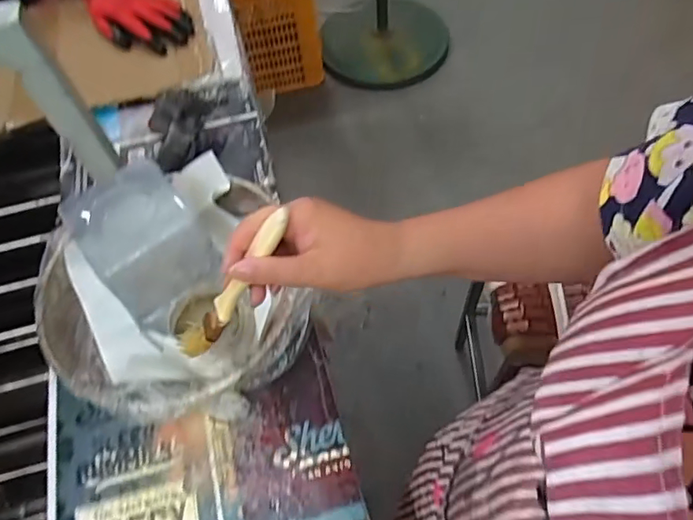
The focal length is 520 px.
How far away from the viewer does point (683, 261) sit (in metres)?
0.214

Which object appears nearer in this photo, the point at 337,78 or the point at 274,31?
the point at 274,31

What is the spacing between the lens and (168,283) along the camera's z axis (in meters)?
0.492

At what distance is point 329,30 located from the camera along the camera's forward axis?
1.978 metres

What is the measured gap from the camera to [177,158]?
632 mm

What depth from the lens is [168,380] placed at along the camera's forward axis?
0.501 m

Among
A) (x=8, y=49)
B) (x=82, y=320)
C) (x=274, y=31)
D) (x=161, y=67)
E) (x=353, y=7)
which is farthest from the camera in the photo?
(x=353, y=7)

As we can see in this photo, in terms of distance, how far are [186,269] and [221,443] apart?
0.554 ft

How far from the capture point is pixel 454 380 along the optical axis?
4.613 feet

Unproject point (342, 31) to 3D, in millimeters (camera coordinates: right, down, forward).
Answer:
(-13, -864, 1984)

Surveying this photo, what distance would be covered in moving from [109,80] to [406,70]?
56.19 inches

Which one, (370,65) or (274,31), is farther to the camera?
(370,65)

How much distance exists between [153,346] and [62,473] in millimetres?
139

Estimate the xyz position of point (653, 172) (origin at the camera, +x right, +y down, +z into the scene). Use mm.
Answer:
(181, -51, 309)

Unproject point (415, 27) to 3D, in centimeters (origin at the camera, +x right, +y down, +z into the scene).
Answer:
(26.0, -87.6, 197.9)

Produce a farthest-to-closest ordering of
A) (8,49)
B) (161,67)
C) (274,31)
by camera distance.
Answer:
(274,31) > (161,67) > (8,49)

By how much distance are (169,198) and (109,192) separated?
5.9cm

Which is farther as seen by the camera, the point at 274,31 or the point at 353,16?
the point at 353,16

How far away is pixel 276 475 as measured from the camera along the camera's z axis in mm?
483

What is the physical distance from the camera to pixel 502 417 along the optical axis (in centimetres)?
38.5

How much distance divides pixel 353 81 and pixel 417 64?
26.4 cm

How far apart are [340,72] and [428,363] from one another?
117.1 cm

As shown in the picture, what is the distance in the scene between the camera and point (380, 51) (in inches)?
78.79
